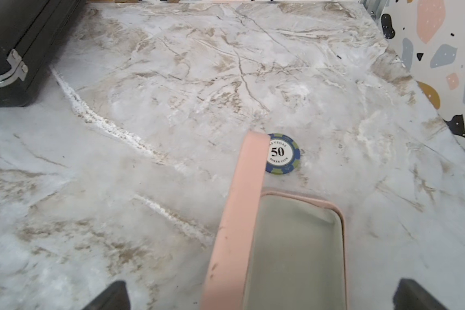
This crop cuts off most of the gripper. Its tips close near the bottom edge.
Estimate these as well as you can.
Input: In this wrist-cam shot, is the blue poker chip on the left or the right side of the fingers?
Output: Right for the blue poker chip.
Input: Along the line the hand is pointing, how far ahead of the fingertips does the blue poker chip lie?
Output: The blue poker chip: 5.9 inches.
